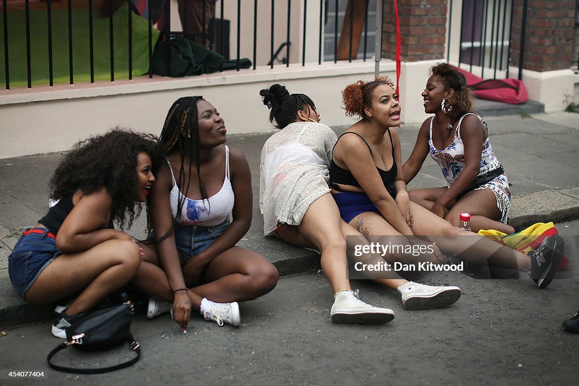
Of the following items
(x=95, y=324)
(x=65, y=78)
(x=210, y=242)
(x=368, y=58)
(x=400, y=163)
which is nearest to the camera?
(x=95, y=324)

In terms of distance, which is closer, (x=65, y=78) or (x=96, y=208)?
(x=96, y=208)

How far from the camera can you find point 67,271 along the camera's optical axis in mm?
3650

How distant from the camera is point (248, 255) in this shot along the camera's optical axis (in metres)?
4.12

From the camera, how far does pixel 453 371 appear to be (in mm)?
3602

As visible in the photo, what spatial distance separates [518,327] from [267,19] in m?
7.76

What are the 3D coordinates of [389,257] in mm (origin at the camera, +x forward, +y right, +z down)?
(4648, 612, 395)

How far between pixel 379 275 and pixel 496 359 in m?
0.92

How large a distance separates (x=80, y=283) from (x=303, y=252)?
5.38 feet

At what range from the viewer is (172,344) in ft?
12.4

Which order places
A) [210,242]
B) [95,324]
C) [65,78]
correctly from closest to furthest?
[95,324]
[210,242]
[65,78]

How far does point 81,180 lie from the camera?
3.65 m

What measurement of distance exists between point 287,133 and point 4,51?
3.23m

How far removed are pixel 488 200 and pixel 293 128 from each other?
1.43 metres

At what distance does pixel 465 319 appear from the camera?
4.20 metres

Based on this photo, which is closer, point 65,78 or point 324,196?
point 324,196

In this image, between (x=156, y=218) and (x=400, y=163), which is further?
(x=400, y=163)

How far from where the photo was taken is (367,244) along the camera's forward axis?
15.0 feet

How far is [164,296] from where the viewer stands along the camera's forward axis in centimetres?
393

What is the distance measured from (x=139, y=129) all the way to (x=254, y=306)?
3507mm

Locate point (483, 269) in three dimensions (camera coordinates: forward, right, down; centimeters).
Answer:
(482, 123, 49)

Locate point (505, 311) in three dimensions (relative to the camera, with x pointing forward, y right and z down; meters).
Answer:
(4.32, 1.23, 0.67)

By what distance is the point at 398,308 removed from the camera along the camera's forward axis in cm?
429
